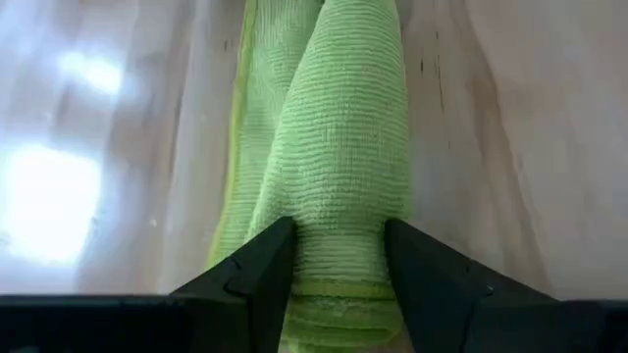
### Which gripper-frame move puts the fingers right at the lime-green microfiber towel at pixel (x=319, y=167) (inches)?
left by 0.4 in; up by 0.9 in; forward by 0.1 in

